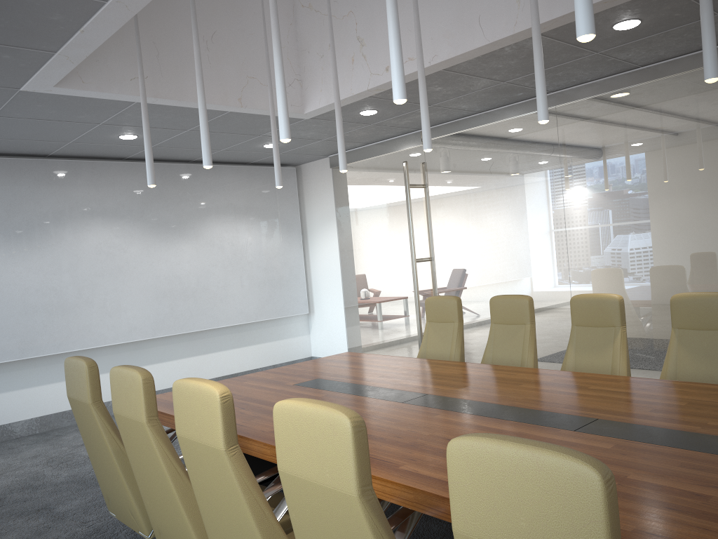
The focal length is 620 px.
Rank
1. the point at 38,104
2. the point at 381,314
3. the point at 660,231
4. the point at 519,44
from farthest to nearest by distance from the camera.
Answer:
the point at 381,314, the point at 660,231, the point at 38,104, the point at 519,44

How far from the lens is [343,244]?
390 inches

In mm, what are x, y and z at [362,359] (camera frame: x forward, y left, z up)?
(5877, -30, -852)

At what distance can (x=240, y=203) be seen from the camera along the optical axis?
975 cm

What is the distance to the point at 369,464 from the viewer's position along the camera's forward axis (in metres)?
1.95

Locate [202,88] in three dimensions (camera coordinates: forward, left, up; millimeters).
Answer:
(4594, 1153, 1339)

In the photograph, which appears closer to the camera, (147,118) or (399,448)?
(399,448)

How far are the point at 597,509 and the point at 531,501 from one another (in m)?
0.16

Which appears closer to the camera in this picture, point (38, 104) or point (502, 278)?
point (38, 104)

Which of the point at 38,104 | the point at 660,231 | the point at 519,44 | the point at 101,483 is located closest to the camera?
the point at 101,483

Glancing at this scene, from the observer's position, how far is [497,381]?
4.44 meters

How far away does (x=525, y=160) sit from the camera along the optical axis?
7332 mm

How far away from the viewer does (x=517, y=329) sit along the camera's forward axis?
18.0 ft

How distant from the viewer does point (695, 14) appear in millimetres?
4807

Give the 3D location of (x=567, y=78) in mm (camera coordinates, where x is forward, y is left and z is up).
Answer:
(6430, -2157, 1969)

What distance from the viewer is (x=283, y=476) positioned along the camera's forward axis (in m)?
2.20

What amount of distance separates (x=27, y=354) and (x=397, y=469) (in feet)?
21.1

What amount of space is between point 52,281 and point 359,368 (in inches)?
183

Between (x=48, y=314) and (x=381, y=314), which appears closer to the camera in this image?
(x=48, y=314)

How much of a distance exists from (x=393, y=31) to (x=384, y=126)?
4984mm

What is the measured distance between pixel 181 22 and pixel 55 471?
458cm

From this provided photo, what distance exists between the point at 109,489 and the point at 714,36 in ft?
14.5

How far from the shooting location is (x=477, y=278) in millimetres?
7997
